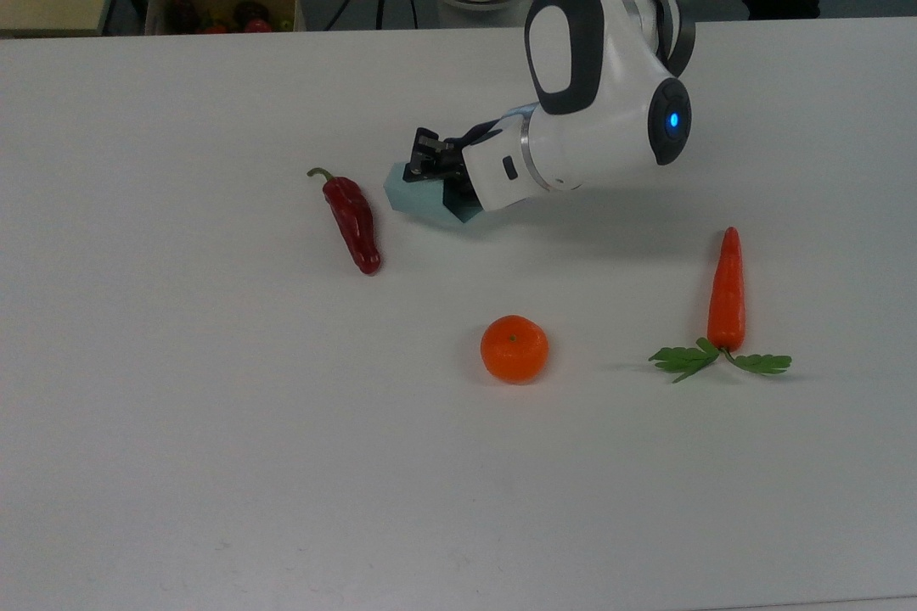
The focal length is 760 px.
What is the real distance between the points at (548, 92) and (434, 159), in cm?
21.8
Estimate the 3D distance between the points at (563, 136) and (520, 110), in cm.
7.4
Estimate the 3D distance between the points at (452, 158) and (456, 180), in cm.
5.0
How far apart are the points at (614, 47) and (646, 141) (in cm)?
8.3
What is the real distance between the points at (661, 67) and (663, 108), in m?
0.039
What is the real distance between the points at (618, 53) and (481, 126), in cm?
18.7
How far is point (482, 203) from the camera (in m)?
0.704
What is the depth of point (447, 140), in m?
0.785
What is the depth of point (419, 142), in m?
0.778
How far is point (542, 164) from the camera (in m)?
0.695
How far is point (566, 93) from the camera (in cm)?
64.2
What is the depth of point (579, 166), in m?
0.671
